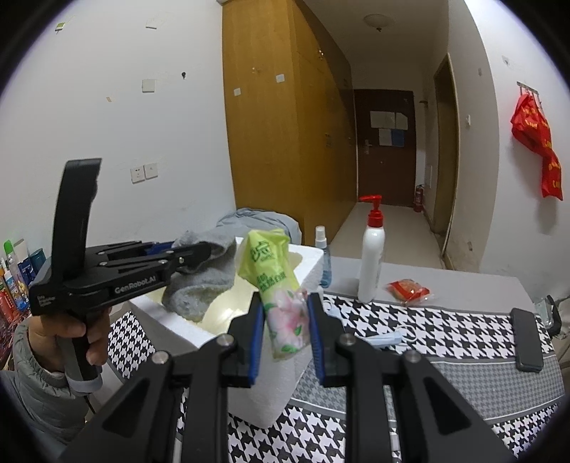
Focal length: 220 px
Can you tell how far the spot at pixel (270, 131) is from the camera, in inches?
54.0 inches
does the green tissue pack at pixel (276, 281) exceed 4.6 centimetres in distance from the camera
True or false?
true
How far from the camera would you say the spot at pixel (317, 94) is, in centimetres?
153.2 centimetres
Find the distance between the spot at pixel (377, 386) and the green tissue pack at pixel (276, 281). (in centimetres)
7.0 centimetres
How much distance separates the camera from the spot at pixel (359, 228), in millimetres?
2686 millimetres
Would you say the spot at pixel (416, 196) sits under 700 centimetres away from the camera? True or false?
true
